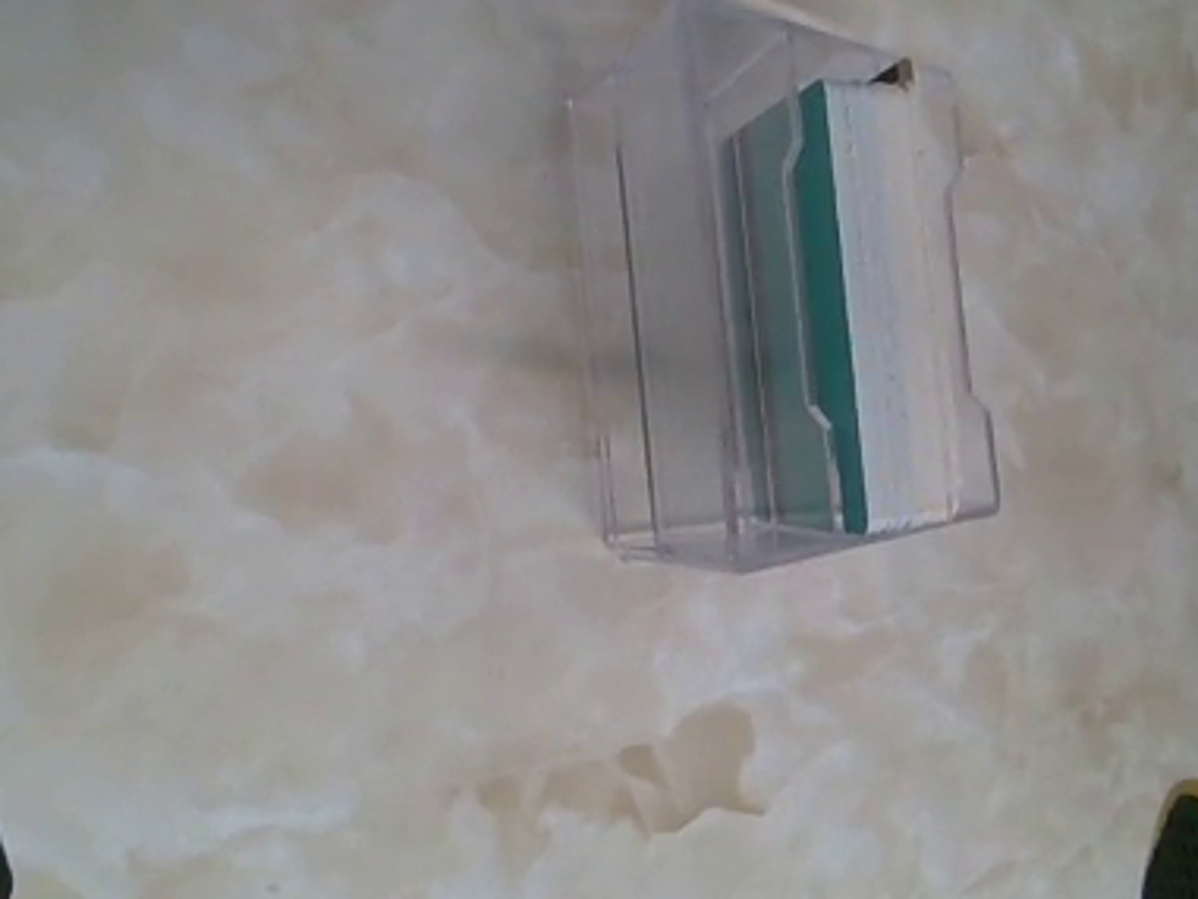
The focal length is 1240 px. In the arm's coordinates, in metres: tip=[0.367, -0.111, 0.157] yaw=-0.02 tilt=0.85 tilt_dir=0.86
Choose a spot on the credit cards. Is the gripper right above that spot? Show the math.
Credit cards: pixel (847, 309)
Going straight down, the gripper lands at: (65, 688)
Error right in the picture ≈ 0.116 m
Error up in the picture ≈ 0.069 m
Picture right, in the arm's axes = (cos(yaw), sin(yaw)) = (cos(-0.02), sin(-0.02)) = (1.000, -0.020)
Picture up, in the arm's axes = (-sin(yaw), cos(yaw)) = (0.020, 1.000)
Move = error right · picture right + error up · picture up = 0.116 · (1.000, -0.020) + 0.069 · (0.020, 1.000) = (0.117, 0.067) m
Goal = tip + move = (0.367, -0.111) + (0.117, 0.067) = (0.484, -0.044) m
Length of the move = √(0.117² + 0.067²) = 0.135 m
Lined up (within 0.02 m)? 0.135 ≥ 0.02, so no
